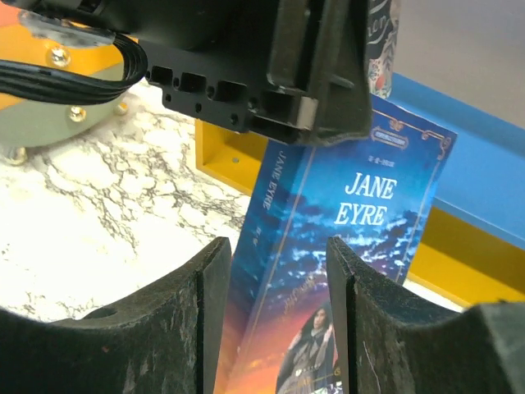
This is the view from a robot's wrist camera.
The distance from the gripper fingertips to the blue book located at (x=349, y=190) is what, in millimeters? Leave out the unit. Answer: 76
